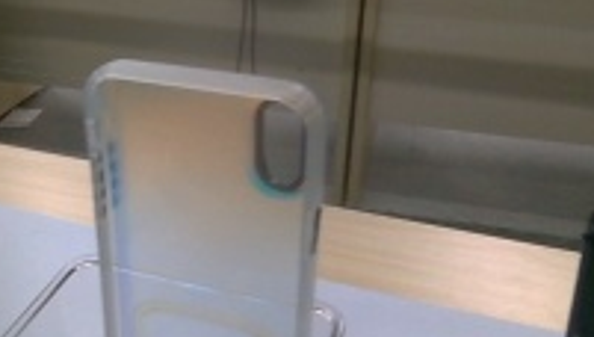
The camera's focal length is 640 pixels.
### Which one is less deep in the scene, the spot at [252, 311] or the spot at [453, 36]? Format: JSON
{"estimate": "spot at [252, 311]"}

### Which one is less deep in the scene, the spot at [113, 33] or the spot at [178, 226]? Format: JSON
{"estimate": "spot at [178, 226]"}

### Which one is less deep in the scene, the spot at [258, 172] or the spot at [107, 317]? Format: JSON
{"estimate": "spot at [258, 172]"}

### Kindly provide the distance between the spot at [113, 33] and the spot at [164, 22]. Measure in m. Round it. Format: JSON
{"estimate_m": 0.14}

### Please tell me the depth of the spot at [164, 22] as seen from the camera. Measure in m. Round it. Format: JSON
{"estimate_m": 1.48}

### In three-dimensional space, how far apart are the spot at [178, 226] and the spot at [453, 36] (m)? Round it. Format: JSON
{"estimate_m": 1.28}

